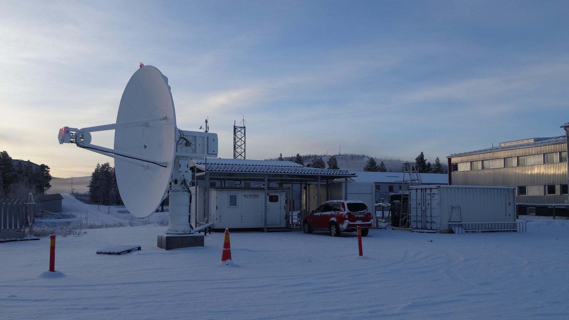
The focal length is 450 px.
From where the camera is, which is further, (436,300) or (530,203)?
(530,203)

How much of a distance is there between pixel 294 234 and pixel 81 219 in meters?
36.3

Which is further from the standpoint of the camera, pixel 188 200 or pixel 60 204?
pixel 60 204

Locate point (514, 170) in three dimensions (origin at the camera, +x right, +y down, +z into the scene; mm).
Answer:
(20852, 953, 41188)

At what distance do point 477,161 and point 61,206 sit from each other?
59.0 meters

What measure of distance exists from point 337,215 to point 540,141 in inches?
1118

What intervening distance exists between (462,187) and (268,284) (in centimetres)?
1715

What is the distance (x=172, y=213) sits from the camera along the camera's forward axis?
46.9 feet

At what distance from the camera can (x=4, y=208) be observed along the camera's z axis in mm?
16984

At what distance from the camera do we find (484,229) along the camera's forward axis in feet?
75.4

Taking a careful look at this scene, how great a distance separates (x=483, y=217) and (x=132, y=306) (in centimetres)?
2095

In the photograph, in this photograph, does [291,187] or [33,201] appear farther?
[291,187]

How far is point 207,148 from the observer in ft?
48.1

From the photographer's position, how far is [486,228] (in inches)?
909

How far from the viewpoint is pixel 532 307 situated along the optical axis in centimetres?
698

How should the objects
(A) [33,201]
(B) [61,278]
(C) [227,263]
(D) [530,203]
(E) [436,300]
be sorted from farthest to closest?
(D) [530,203] > (A) [33,201] > (C) [227,263] > (B) [61,278] > (E) [436,300]

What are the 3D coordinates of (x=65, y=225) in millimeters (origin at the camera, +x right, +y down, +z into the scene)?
(-18126, 5380, 37594)

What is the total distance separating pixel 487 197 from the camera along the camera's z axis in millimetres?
23797

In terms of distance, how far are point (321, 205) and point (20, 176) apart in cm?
7048

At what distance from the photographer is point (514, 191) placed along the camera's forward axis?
24219 mm

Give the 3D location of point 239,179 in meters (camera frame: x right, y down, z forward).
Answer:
(-2.50, 1.09, 25.14)

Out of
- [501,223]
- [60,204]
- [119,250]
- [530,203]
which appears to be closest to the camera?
[119,250]

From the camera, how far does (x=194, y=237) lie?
14227mm
